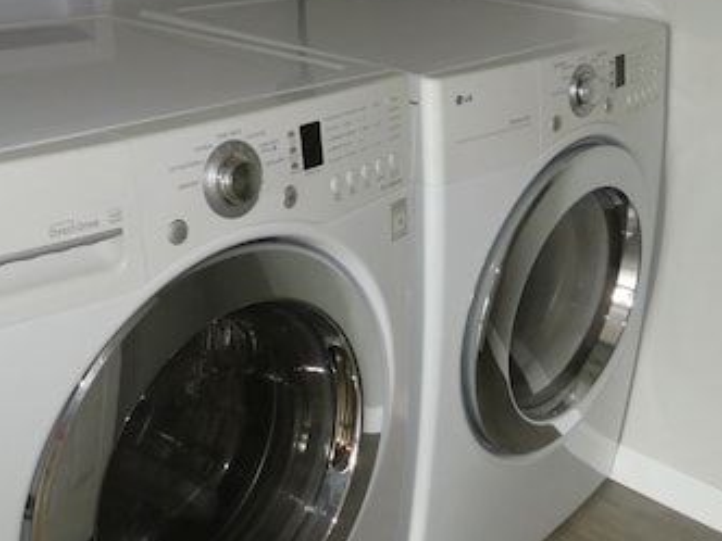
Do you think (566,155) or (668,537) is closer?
(566,155)

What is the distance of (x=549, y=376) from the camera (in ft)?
5.77

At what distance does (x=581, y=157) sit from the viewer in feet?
5.02

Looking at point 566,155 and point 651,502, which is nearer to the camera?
point 566,155

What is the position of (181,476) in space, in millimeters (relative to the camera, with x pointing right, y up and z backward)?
(-213, -244, -1236)

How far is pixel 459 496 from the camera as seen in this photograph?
5.11ft

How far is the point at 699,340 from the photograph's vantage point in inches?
74.5

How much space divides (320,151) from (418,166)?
21cm

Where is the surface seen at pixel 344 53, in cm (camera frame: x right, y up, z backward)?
(-2, 30, -138)

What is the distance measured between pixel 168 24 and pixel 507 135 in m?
0.57

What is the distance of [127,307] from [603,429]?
3.91ft

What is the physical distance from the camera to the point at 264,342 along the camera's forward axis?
1.25 meters

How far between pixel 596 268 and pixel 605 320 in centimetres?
10

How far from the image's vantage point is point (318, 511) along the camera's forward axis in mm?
1327

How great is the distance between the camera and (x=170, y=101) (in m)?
1.09

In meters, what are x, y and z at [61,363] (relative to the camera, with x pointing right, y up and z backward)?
(-0.27, -0.08, -0.94)

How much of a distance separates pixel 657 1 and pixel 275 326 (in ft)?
3.26

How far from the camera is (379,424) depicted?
1326 mm

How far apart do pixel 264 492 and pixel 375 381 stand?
0.67 ft

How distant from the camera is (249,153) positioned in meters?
1.04

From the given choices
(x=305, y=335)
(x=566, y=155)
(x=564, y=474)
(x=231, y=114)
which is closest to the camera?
(x=231, y=114)

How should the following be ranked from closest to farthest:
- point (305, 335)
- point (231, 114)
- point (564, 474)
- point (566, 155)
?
point (231, 114)
point (305, 335)
point (566, 155)
point (564, 474)

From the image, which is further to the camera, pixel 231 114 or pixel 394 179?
pixel 394 179
